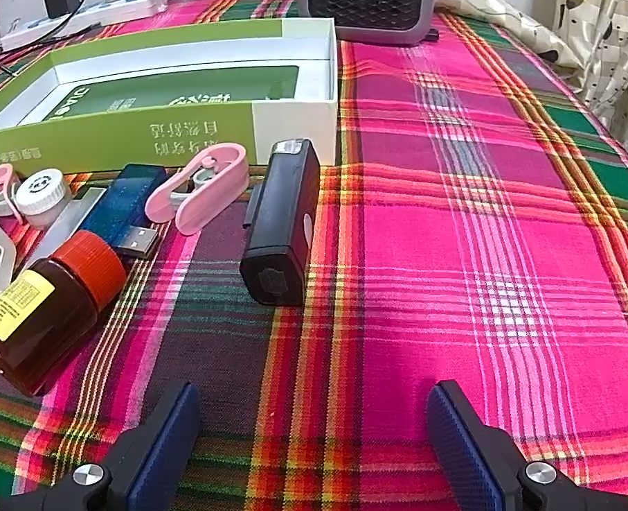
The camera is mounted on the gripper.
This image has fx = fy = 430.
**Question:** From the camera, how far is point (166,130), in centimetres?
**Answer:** 18.6 cm

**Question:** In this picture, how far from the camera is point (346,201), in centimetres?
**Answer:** 18.3 cm

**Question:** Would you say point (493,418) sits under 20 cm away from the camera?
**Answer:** yes

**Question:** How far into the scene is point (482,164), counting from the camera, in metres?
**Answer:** 0.206 m

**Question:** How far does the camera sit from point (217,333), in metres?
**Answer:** 0.137 m

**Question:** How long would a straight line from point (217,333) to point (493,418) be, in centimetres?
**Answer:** 9.2 cm

